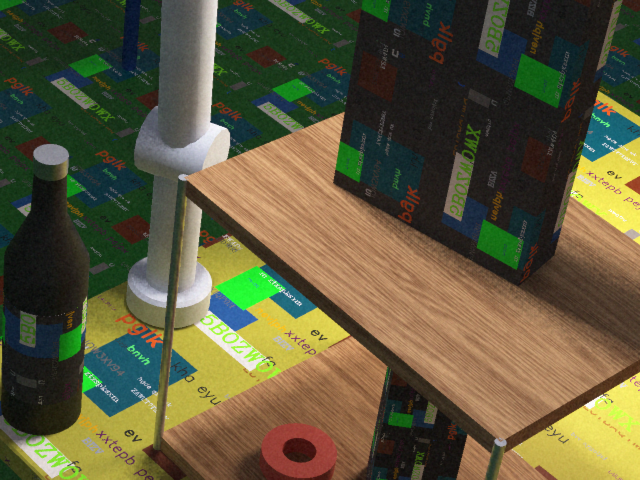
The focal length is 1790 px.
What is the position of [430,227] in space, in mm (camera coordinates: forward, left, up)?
(1463, -90, 10)

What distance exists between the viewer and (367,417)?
5.684ft

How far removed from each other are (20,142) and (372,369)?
60.58 inches

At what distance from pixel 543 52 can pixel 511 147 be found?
91mm

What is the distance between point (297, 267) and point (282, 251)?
0.022 meters

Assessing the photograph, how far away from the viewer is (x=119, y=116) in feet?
10.751

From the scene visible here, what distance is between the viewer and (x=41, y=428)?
167.7 centimetres

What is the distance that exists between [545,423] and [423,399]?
216 mm

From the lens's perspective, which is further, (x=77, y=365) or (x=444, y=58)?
(x=77, y=365)

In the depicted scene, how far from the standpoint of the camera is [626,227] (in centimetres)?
205.3

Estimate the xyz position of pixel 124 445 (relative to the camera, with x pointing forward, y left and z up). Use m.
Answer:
(1.686, 0.184, -0.194)

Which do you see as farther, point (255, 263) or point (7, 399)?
point (255, 263)

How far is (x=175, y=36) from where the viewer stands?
1.608 m

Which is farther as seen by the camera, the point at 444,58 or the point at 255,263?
the point at 255,263

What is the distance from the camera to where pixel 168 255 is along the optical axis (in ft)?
5.840

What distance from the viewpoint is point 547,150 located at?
4.436 ft

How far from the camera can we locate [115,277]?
2.925 meters
